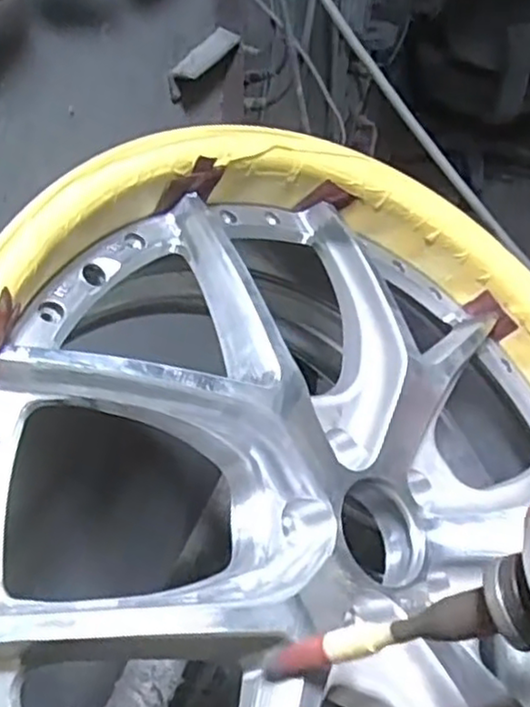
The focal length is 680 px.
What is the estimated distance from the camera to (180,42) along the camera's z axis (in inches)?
27.86

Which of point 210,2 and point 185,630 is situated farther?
point 210,2

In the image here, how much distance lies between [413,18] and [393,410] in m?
1.504

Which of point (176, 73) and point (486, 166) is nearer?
point (176, 73)

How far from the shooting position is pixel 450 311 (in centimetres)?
54.4

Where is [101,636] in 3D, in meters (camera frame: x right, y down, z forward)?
(-0.065, 0.111, 0.279)

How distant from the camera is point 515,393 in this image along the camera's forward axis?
21.78 inches

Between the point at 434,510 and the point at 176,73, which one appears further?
the point at 176,73

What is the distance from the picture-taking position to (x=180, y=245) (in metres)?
0.425

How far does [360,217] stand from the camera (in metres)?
0.517

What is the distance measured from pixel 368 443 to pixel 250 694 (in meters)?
0.161

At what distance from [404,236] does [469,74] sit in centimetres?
144.0

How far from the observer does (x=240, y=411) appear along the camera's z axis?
360mm

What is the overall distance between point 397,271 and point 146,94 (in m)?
0.330

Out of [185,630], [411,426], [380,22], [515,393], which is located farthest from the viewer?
[380,22]

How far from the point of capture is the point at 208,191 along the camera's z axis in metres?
0.437

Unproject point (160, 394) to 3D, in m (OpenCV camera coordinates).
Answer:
(-0.053, 0.020, 0.345)

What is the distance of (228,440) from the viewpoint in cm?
36.7

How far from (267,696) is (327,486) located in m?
0.117

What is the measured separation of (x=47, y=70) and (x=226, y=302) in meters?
0.288

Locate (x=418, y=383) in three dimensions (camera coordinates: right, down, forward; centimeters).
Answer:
(9.7, 1.9, 44.3)

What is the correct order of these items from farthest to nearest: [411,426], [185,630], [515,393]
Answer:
[515,393]
[411,426]
[185,630]

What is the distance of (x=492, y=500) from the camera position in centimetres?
45.3
